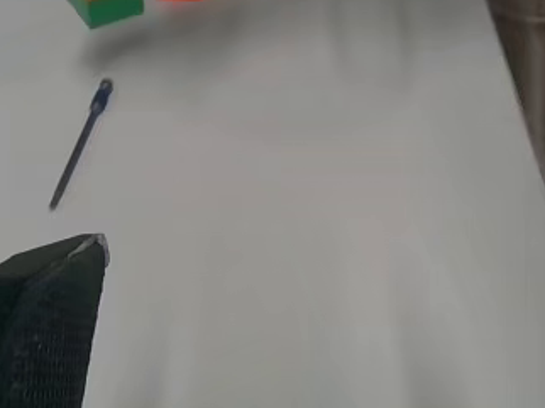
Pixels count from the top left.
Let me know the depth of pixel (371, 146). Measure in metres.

0.283 metres

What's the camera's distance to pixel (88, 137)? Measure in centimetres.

30.5 centimetres

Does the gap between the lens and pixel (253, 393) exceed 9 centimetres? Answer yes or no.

yes

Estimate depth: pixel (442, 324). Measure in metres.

0.210 metres

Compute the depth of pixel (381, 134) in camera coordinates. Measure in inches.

11.4 inches

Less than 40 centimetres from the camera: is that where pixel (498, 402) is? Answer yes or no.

yes

